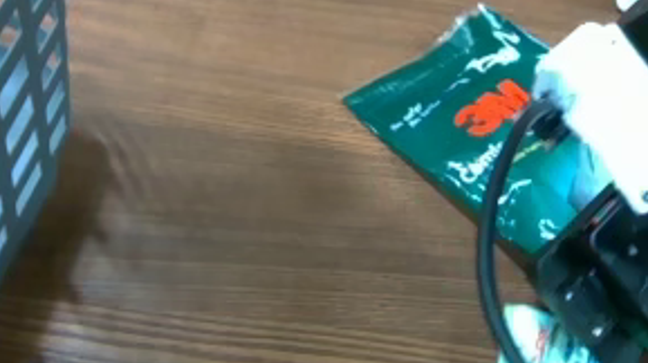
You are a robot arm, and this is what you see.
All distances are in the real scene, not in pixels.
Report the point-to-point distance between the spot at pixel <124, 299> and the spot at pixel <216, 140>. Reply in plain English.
Between the spot at pixel <124, 299> and the spot at pixel <216, 140>, the distance is 4.4 inches.

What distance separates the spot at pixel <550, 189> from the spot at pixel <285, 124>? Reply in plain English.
The distance from the spot at pixel <550, 189> to the spot at pixel <285, 124> is 6.6 inches.

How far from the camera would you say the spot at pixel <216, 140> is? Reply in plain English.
Along the camera's viewing axis, the spot at pixel <216, 140> is 17.6 inches out.

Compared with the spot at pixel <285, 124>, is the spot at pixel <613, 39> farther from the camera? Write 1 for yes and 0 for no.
0

